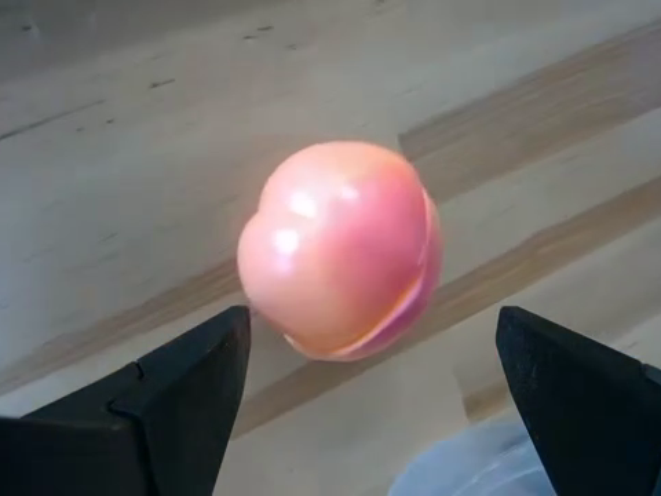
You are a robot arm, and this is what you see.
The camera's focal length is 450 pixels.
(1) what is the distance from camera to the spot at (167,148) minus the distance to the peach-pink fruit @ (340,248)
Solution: 2.4 cm.
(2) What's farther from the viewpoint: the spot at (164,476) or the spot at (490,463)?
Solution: The spot at (490,463).
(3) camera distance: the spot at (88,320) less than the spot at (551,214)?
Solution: Yes.
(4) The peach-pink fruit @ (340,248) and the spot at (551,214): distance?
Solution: 10.6 cm.
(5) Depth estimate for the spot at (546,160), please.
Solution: 15.9 cm.
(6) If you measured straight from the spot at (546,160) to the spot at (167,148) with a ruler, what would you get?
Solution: 12.8 cm.
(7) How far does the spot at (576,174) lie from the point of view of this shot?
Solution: 16.5 cm.
